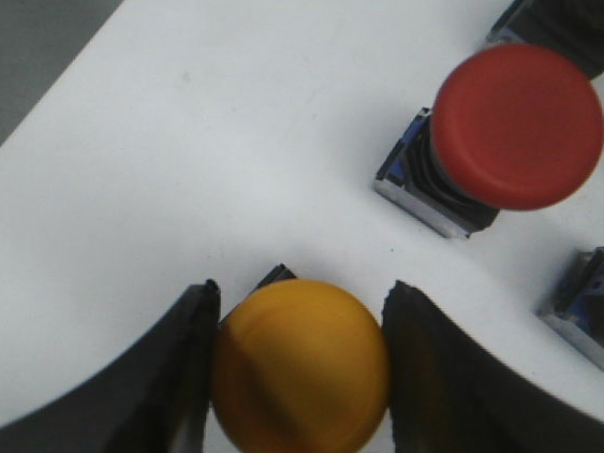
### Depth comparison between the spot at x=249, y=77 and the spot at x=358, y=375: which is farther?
the spot at x=249, y=77

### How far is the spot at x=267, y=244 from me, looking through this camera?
0.186 m

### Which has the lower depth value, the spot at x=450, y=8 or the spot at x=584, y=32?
the spot at x=584, y=32

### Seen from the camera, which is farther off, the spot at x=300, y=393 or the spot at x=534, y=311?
the spot at x=534, y=311

